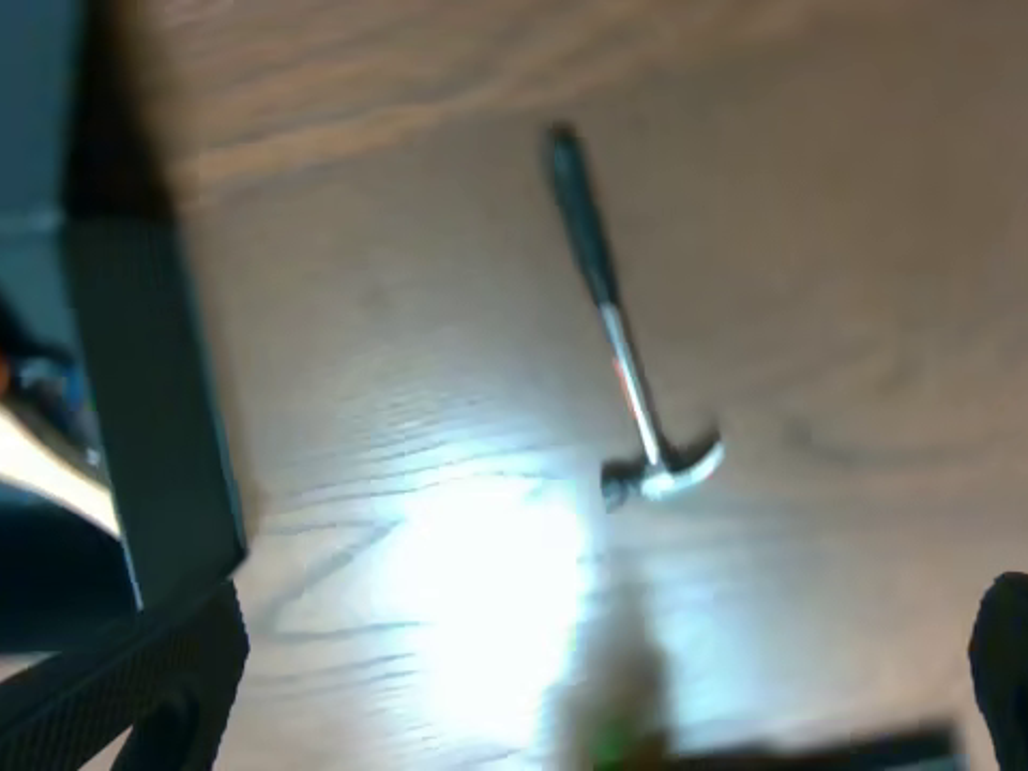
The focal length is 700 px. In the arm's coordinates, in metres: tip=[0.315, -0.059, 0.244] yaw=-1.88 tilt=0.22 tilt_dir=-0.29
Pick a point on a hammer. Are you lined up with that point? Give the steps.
Hammer: pixel (622, 343)
Going straight down, the gripper lands at: (574, 346)
Gap right in the picture ~ 0.022 m
Gap up in the picture ~ 0.002 m
Picture right, in the arm's axes = (cos(yaw), sin(yaw)) = (cos(-1.88), sin(-1.88)) = (-0.304, -0.953)
Picture up, in the arm's axes = (-sin(yaw), cos(yaw)) = (0.953, -0.304)
Move = gap right * picture right + gap up * picture up = 0.022 * (-0.304, -0.953) + 0.002 * (0.953, -0.304) = (-0.005, -0.022) m
Goal = tip + move = (0.315, -0.059) + (-0.005, -0.022) = (0.310, -0.081) m
Length of the move = sqrt((-0.005)**2 + (-0.022)**2) = 0.023 m
Lined up (within 0.02 m)? 0.023 >= 0.02, so no
